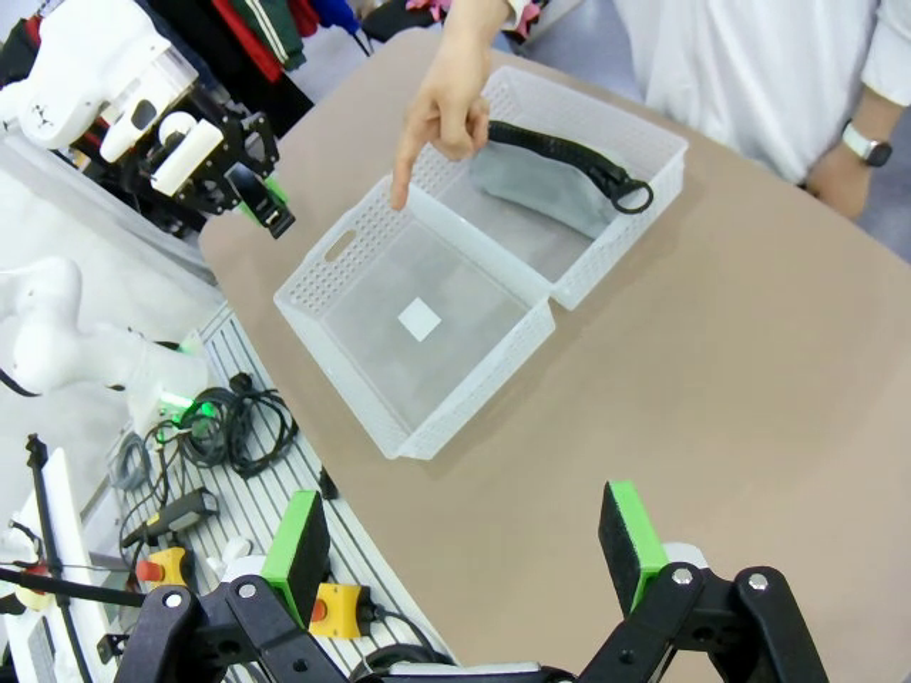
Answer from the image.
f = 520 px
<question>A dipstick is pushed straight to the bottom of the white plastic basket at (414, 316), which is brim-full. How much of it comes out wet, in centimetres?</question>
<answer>7.2</answer>
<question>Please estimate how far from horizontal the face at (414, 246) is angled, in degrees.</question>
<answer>2</answer>
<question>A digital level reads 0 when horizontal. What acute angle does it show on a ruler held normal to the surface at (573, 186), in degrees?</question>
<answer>27</answer>
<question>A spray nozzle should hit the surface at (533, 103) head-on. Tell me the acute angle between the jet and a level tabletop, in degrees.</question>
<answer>12</answer>
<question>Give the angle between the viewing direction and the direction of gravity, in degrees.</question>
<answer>34</answer>
